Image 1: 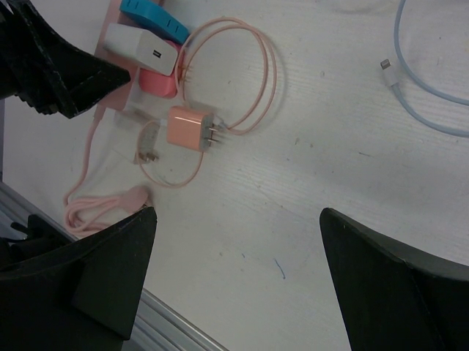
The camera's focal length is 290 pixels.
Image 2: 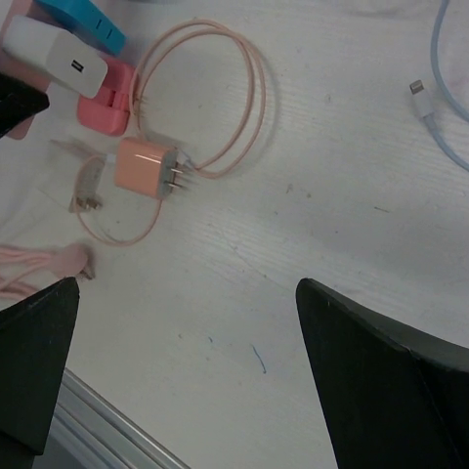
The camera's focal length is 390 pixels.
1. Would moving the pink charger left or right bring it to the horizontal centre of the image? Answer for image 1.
right
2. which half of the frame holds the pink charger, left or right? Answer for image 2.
left
